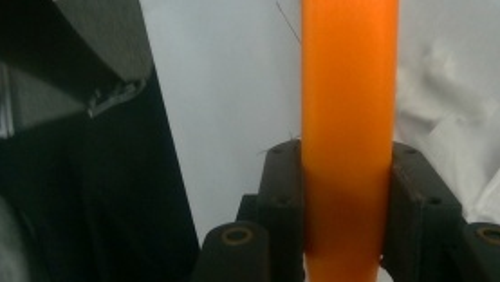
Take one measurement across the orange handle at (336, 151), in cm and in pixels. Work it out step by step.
Actual span ≈ 2.0 cm
Edges: (302, 151), (390, 152)
Apparent span = √((390 − 302)² + (152 − 151)²) = 88 px
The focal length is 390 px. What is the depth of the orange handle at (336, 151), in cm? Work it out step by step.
Distance = focal length × actual span ÷ apparent span = 390 × 2.0 ÷ 88 = 8.9 cm
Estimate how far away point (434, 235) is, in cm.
7.5
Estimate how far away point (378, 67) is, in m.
0.085
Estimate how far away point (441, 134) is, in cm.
17.0
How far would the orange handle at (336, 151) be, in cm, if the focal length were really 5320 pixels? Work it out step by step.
Distance = focal length × actual span ÷ apparent span = 5320 × 2.0 ÷ 88 = 120.9 cm
